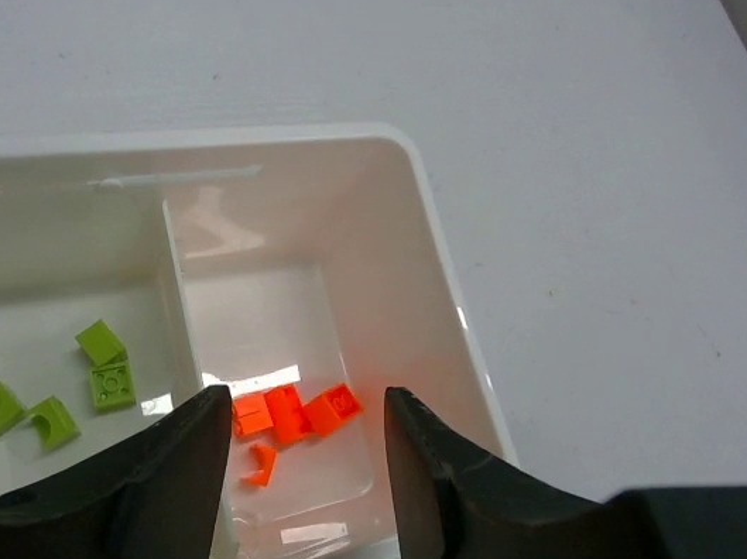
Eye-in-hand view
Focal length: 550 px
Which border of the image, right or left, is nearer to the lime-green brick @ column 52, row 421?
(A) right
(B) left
(B) left
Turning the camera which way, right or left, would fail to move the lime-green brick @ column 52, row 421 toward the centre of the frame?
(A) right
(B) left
(A) right
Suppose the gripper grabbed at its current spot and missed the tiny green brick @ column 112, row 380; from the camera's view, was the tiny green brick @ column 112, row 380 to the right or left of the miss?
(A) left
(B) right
(A) left
